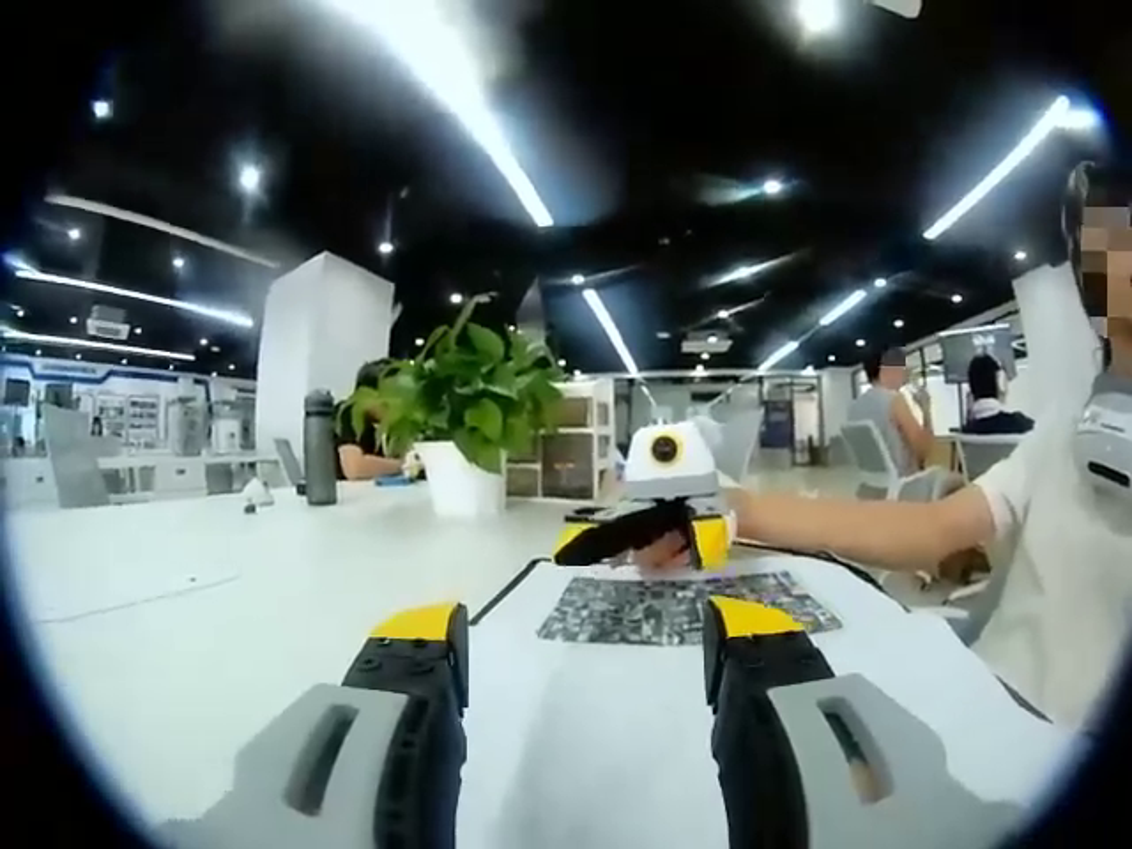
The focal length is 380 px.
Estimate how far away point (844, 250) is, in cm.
302.3
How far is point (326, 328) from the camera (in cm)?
273.1
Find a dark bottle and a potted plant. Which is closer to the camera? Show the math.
Dark bottle: at (321, 467), depth ≈ 64.5 cm
Potted plant: at (473, 398), depth ≈ 53.7 cm
Depths: 53.7 < 64.5
Closer: potted plant
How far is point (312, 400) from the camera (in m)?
0.621
